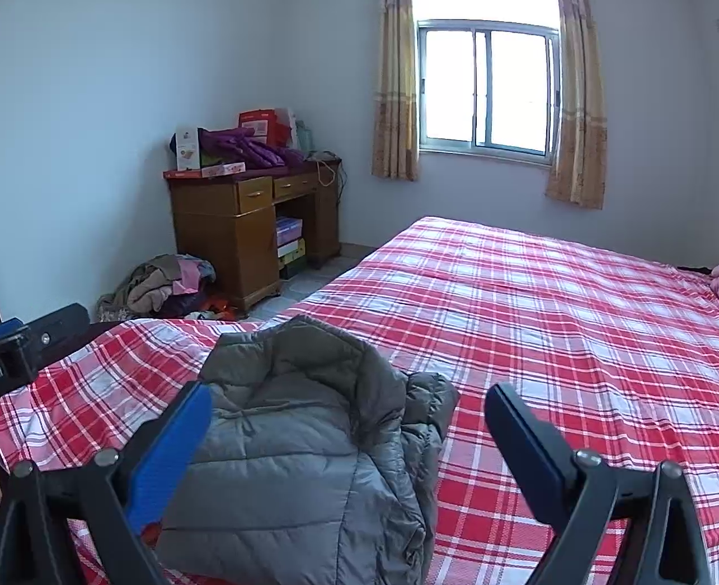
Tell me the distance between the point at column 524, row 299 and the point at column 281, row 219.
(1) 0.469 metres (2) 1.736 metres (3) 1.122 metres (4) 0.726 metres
2
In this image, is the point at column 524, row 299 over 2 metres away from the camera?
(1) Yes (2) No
2
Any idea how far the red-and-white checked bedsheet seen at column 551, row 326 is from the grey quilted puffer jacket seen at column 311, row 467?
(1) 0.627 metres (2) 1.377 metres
1
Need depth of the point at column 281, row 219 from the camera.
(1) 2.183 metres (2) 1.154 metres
1
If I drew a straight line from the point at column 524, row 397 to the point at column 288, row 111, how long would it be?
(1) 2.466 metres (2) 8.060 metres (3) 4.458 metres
1
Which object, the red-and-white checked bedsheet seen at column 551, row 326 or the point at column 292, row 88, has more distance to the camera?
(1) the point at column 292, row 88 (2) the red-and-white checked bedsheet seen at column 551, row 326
1
